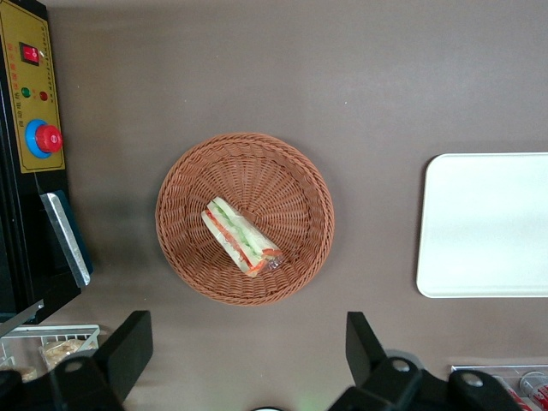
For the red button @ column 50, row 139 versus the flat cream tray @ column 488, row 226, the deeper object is the flat cream tray.
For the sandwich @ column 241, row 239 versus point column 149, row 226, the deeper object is point column 149, row 226.
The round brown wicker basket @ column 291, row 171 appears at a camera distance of 55 cm.
